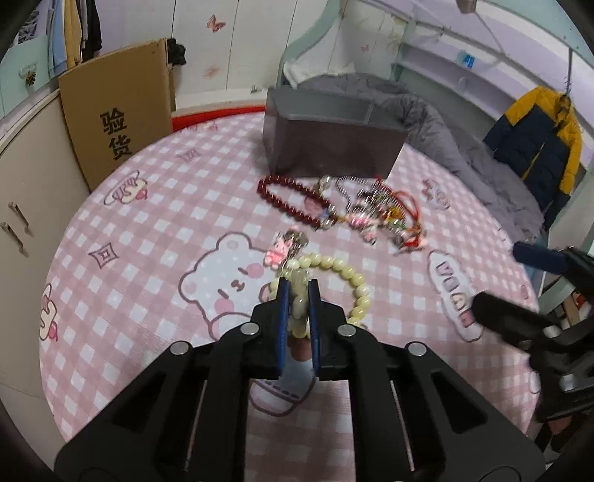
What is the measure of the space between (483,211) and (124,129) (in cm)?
109.5

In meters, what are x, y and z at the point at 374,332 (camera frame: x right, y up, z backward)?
(0.052, -0.071, -0.140)

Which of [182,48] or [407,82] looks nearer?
[182,48]

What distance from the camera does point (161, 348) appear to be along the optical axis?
0.351 feet

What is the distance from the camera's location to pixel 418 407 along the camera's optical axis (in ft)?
0.145

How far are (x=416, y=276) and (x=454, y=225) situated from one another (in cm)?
11.6

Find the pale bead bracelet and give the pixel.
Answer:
[353,282]

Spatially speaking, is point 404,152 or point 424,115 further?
point 424,115

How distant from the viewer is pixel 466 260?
0.199 metres

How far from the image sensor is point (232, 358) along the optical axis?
0.210ft

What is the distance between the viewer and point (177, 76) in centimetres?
108.2

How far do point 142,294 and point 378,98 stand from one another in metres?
1.394

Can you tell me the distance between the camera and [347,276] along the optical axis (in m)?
0.165

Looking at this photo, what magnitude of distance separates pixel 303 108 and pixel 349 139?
0.307 feet

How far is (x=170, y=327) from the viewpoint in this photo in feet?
0.386

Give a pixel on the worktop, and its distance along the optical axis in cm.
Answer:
[149, 223], 16.4 cm

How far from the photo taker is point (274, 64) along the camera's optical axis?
1.329 m

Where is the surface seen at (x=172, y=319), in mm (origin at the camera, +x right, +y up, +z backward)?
(-81, -58, -121)

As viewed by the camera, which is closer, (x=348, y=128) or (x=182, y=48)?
(x=348, y=128)
